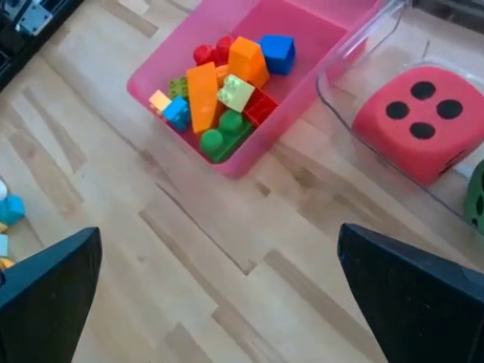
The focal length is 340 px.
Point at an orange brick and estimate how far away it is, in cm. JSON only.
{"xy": [247, 67], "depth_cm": 38.6}
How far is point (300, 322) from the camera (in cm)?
33.3
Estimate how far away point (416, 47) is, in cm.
38.0
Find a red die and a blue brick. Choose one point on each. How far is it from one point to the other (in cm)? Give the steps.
Red die: pixel (424, 121), depth ≈ 27.4 cm
Blue brick: pixel (278, 46), depth ≈ 40.3 cm
Gap in the image plane ≈ 14.4 cm
Depth gap = 40.3 - 27.4 = 12.9 cm
Total distance = √(gap in the image plane² + depth gap²) = √(14.4² + 12.9²) = 19.3 cm
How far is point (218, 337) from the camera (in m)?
0.356
